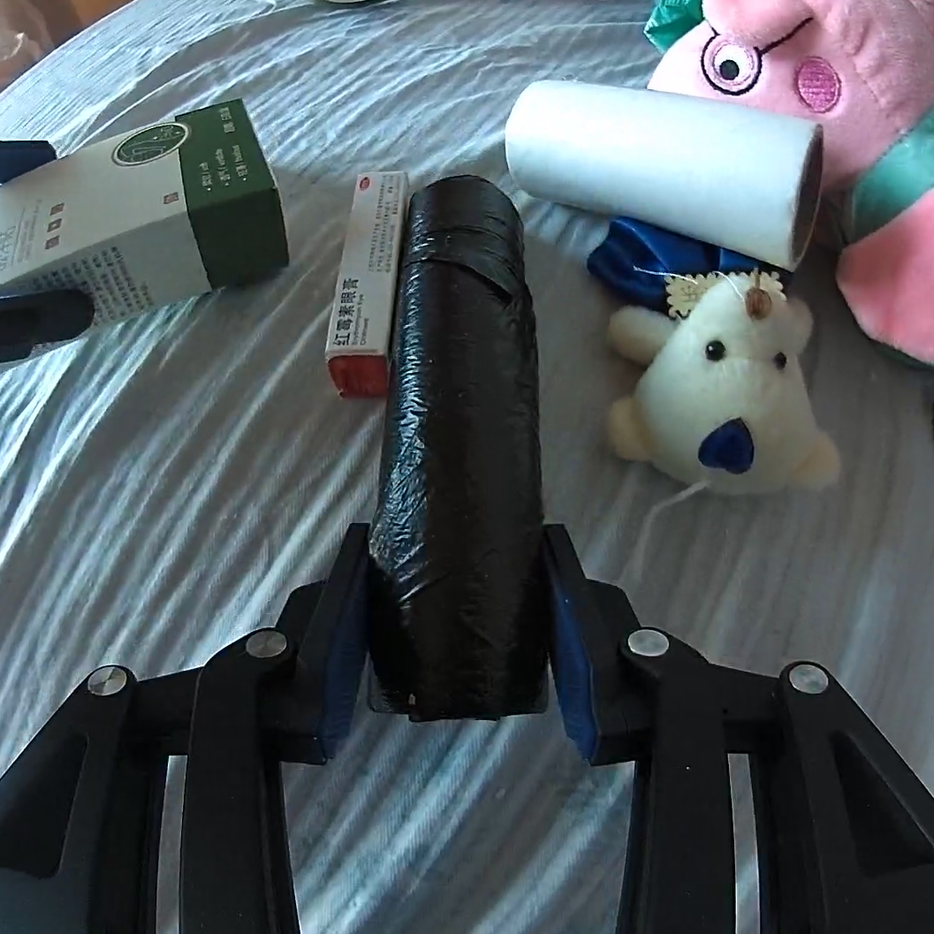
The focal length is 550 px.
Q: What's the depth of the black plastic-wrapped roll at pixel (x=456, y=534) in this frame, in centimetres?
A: From where the picture was taken, the black plastic-wrapped roll at pixel (x=456, y=534) is about 10.0 cm away.
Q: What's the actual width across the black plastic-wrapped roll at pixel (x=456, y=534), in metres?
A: The black plastic-wrapped roll at pixel (x=456, y=534) measures 0.033 m across.
